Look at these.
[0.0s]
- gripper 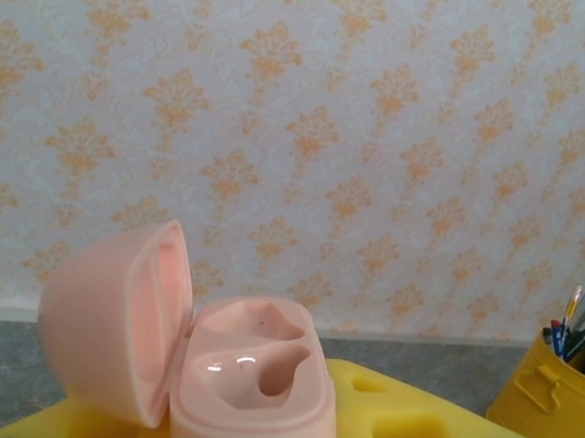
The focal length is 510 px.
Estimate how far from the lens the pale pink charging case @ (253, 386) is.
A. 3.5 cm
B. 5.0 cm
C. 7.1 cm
C.
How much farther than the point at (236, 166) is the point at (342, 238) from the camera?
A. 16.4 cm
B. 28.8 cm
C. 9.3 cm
C.
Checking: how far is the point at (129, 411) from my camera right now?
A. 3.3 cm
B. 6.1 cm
B.
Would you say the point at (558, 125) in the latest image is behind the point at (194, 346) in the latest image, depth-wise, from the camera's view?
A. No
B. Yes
B.
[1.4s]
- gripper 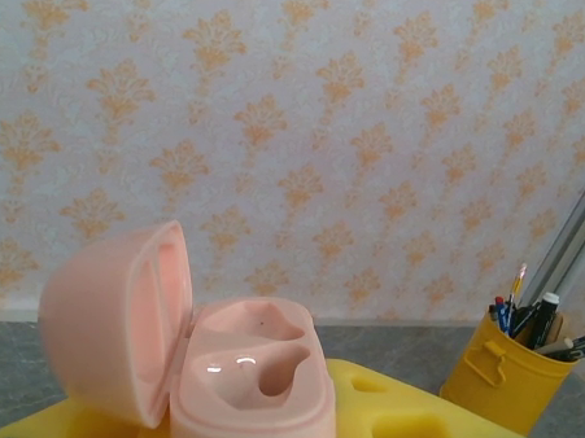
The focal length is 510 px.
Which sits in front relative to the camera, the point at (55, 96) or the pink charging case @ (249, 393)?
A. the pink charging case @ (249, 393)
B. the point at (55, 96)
A.
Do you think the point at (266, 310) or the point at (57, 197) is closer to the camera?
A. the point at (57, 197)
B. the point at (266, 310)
B.
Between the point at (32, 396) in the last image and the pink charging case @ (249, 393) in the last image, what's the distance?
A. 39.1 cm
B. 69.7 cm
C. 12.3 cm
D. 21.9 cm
A.
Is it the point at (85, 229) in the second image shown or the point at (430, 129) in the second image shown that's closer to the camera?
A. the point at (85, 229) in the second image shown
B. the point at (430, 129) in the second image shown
A.
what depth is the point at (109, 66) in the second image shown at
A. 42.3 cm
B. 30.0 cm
A.
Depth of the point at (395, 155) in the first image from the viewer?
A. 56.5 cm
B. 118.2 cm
A.
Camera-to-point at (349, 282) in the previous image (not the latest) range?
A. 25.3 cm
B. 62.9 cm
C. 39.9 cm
B.
